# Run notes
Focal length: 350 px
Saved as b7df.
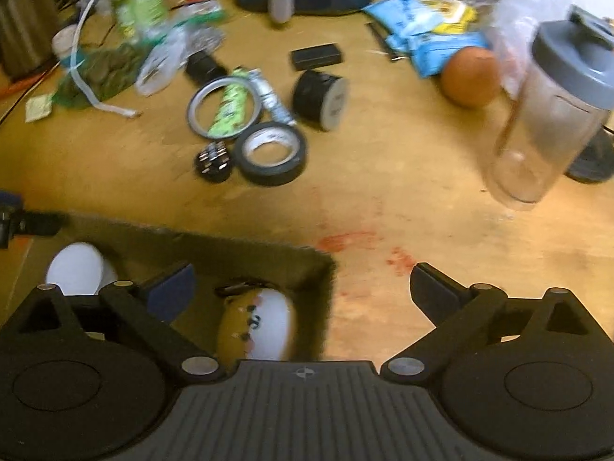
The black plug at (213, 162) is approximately 3.7 cm in width.
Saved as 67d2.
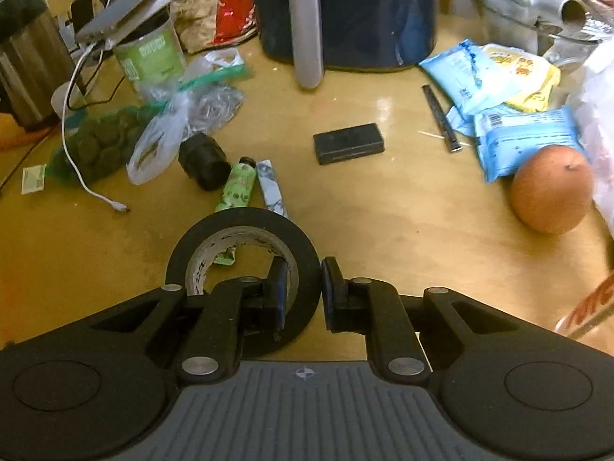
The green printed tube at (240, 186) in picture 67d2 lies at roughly 32.3 cm from the camera.
